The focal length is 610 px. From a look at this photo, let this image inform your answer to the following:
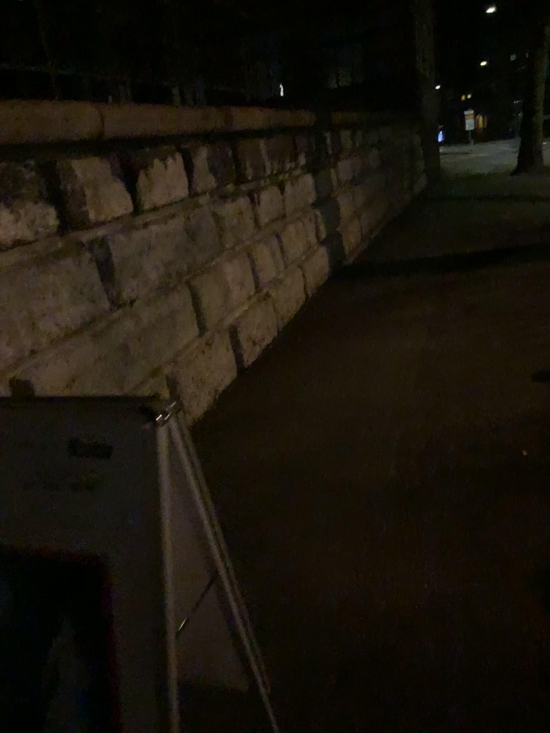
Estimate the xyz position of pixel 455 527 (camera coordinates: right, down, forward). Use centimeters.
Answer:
(75, 69, 253)

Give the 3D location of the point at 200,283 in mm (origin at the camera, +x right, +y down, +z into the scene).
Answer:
(-505, -518, 4227)

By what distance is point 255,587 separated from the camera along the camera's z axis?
230 cm

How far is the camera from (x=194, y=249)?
4191 mm

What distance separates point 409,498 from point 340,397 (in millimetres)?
1314

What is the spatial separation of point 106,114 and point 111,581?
8.76 ft

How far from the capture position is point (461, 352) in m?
4.56

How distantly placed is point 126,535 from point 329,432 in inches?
103

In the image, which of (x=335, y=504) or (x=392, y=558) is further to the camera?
(x=335, y=504)

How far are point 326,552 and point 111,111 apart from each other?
7.88 feet

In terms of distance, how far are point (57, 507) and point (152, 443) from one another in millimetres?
210

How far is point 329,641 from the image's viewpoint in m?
2.00

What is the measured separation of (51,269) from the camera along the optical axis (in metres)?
2.79

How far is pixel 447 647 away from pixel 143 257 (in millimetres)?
2570

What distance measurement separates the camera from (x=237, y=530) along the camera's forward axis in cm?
269

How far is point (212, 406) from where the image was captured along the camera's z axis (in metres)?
4.12

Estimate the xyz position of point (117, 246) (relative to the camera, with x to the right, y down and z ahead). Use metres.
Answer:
(-0.85, -0.61, 3.32)

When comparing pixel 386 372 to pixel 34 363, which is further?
pixel 386 372

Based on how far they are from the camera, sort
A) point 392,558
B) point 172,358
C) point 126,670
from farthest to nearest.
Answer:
point 172,358 > point 392,558 > point 126,670

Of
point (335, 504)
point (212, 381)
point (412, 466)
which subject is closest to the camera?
point (335, 504)

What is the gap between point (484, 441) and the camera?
3.21 metres

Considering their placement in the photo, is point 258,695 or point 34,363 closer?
point 258,695

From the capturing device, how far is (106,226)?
324 cm
